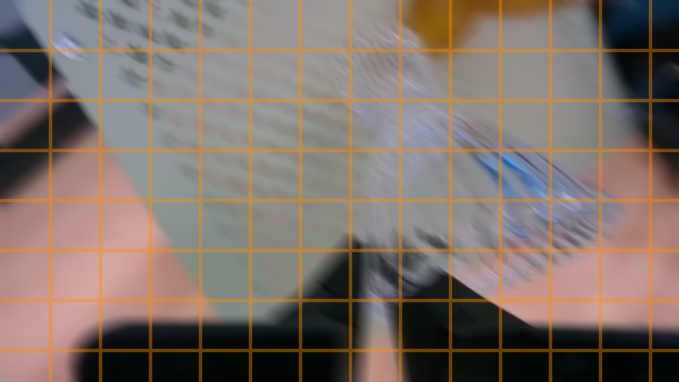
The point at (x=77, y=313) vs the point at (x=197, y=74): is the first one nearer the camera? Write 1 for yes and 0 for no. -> 0
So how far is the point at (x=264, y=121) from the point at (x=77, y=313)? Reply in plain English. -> Roughly 218 mm.
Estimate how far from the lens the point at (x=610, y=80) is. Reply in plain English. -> The camera is 255 mm from the point at (x=610, y=80).
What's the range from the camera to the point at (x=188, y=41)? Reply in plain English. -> Looks like 158 mm.
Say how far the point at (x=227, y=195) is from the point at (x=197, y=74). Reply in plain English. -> About 58 mm.
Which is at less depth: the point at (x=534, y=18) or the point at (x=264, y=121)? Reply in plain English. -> The point at (x=264, y=121).
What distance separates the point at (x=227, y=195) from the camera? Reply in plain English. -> Close to 162 mm.
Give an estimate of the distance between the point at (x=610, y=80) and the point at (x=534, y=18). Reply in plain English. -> Roughly 80 mm in a straight line.
